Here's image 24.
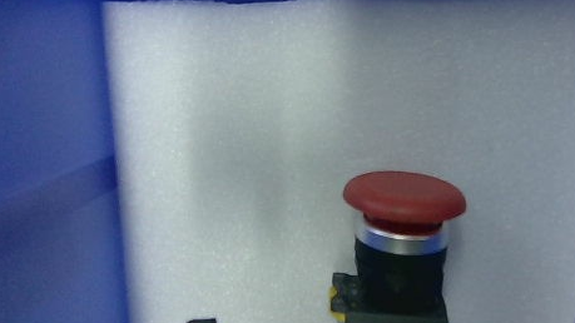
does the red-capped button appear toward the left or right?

Right

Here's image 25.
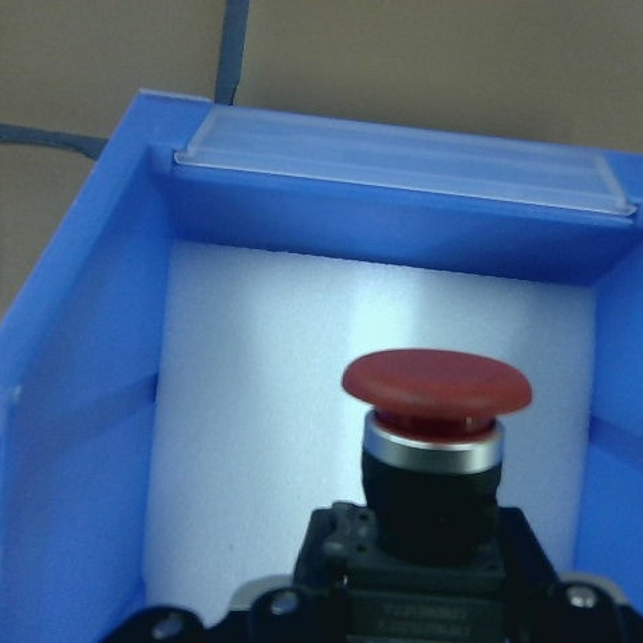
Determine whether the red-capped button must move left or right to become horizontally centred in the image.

Left

